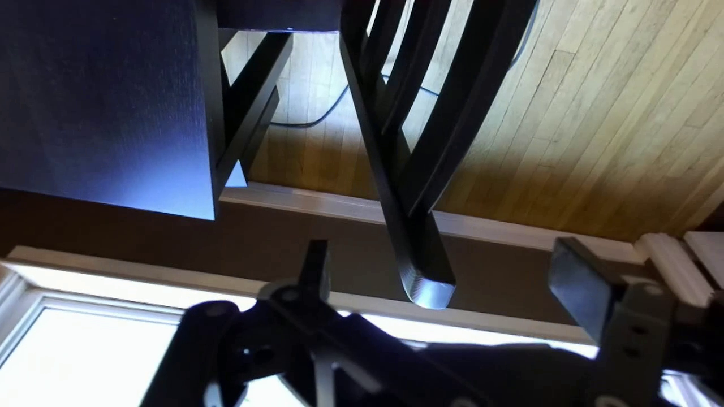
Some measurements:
nearer the camera? point (195, 223) or point (73, 356)
Point (73, 356)
nearer the camera? point (198, 140) or point (677, 39)
Point (198, 140)
nearer the camera? point (137, 142) or point (171, 328)
Point (137, 142)
I'm checking: point (107, 227) further than 600 mm from the camera?
Yes
Tell me how far it is between point (73, 356) and point (107, 227). A rough figure will do.
Around 389 mm
